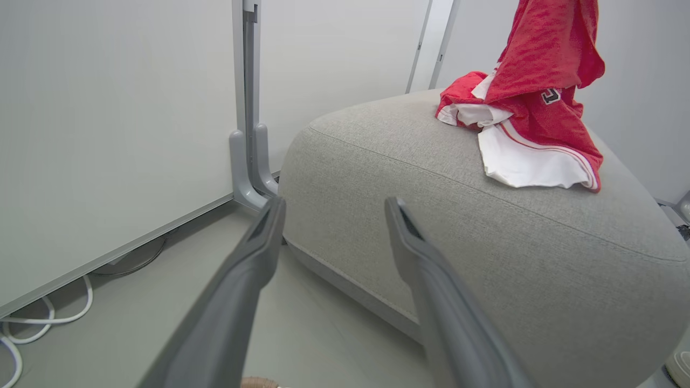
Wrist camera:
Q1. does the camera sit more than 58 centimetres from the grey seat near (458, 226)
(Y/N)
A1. N

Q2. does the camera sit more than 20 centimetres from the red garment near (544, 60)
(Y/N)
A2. Y

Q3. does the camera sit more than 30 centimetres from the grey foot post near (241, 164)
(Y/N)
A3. Y

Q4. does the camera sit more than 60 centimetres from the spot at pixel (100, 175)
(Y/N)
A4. N

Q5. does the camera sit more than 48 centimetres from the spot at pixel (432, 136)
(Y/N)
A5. N

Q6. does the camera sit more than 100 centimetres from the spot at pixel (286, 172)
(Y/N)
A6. N

